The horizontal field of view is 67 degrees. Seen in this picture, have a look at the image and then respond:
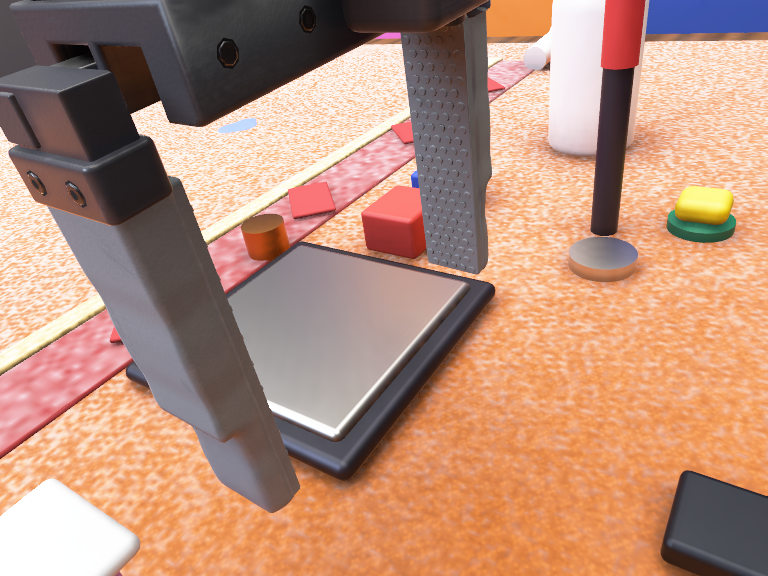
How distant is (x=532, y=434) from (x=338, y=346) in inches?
3.75

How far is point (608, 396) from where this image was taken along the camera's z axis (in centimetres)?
24.1

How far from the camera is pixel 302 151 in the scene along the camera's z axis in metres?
0.550

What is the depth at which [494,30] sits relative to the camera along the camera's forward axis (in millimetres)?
1626

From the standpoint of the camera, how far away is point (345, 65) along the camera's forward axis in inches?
33.31

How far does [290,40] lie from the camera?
106 mm

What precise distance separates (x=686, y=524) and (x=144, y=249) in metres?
0.175

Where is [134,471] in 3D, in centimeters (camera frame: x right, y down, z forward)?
(-10.4, 7.6, 23.9)

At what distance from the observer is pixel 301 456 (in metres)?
0.226

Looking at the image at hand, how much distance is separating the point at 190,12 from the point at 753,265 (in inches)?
12.36

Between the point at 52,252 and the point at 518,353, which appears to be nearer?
the point at 518,353

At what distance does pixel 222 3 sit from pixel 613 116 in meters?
0.268

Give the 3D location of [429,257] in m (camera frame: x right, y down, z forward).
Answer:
(0.019, -0.013, 0.243)

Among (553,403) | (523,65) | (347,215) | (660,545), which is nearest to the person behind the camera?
(660,545)

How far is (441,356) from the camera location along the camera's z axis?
26.5 cm

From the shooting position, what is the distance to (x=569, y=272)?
321 millimetres

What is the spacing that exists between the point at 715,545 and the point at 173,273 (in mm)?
171

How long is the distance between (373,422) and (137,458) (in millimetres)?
103

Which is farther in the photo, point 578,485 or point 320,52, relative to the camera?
point 578,485

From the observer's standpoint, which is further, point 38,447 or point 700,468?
point 38,447

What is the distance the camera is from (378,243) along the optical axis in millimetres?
361

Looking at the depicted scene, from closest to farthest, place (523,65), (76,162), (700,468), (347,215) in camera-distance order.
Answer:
(76,162)
(700,468)
(347,215)
(523,65)

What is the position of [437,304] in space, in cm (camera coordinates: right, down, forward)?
(2.7, 0.8, 28.8)
